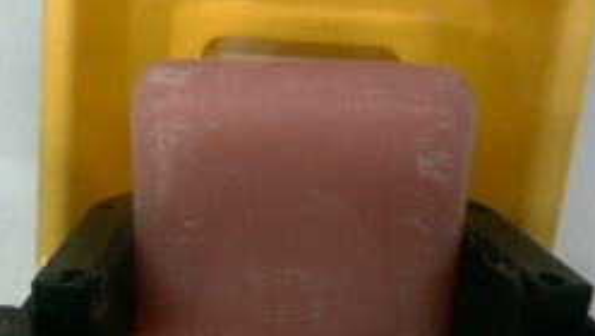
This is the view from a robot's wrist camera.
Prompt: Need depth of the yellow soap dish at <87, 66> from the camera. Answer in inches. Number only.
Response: 4

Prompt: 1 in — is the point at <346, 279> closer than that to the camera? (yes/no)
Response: No

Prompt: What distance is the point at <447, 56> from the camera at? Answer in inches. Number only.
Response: 5

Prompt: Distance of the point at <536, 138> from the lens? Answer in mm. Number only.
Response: 98

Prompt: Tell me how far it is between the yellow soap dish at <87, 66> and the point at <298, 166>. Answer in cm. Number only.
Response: 5

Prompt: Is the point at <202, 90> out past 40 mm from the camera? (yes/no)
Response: Yes

